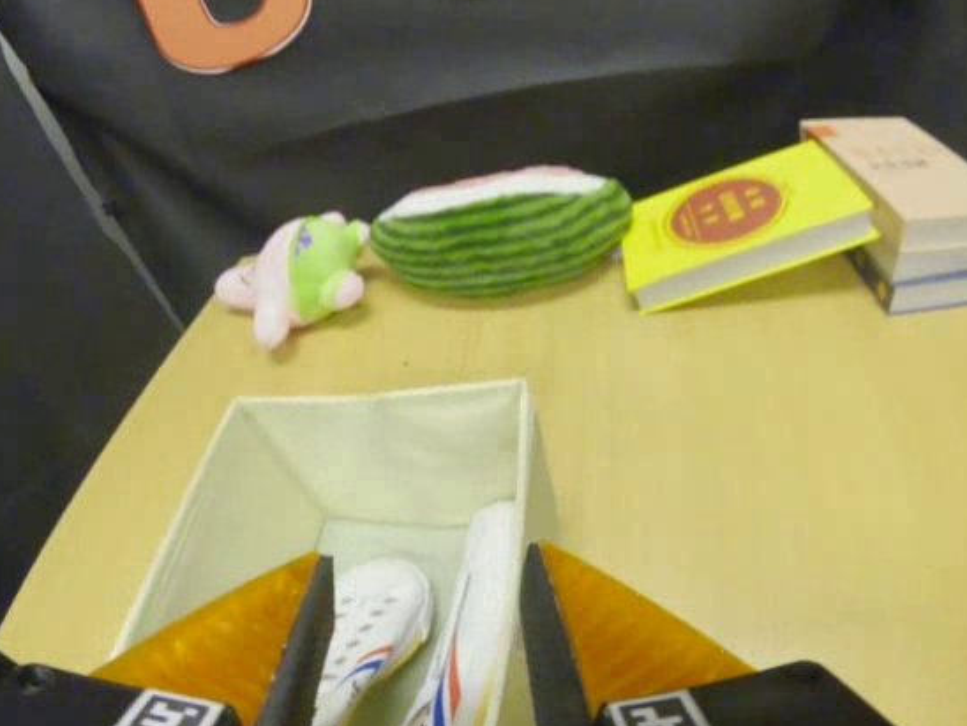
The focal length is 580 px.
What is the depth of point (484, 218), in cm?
59.7
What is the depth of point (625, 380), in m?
0.52
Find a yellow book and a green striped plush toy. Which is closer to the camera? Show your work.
Yellow book: at (761, 216), depth ≈ 52.8 cm
Green striped plush toy: at (494, 234), depth ≈ 60.0 cm
Compare the depths: 52.8 < 60.0
Answer: yellow book
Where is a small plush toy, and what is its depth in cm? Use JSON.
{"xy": [299, 283], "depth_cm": 69.5}
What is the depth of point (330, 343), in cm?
72.9
